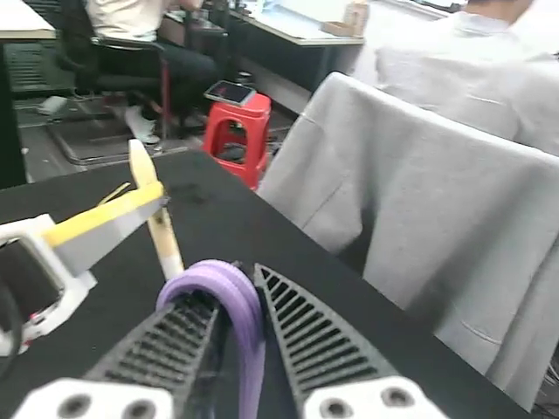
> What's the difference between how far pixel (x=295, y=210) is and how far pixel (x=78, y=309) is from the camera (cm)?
32.3 cm
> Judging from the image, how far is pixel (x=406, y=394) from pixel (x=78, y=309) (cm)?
48.0 cm
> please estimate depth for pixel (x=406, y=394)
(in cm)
7.8 cm
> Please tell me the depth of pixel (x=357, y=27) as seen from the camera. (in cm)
248.3 cm
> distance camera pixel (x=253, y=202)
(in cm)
69.2 cm
